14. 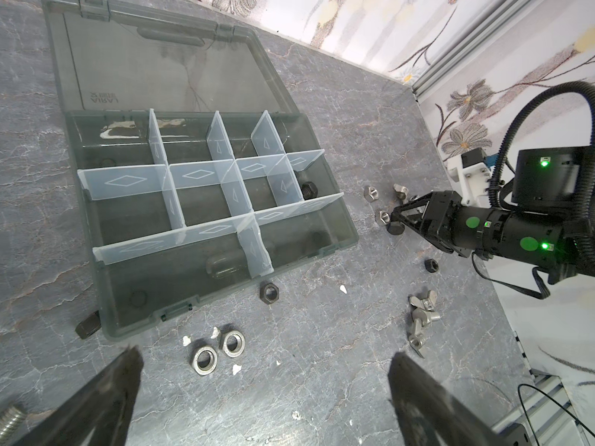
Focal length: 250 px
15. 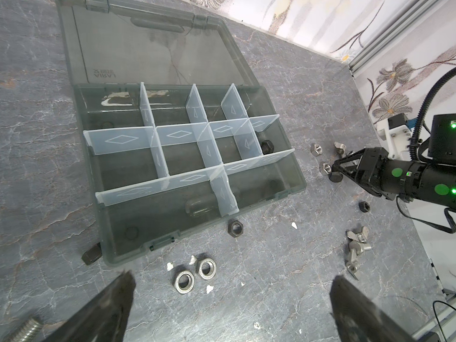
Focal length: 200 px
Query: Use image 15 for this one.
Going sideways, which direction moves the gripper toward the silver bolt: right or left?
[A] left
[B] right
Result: A
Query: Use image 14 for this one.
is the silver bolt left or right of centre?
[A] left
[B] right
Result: A
